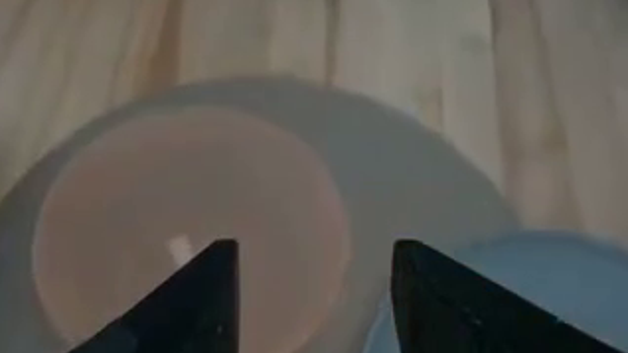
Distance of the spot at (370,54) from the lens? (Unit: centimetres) About 53.8cm from the camera.
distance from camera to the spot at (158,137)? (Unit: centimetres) Roughly 41.2cm.
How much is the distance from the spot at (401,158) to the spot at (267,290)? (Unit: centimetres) Somewhere around 14.7cm.
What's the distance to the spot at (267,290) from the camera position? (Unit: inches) About 16.0in.
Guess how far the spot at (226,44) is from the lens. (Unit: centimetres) Close to 52.9cm.
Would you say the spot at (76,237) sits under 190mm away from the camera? no
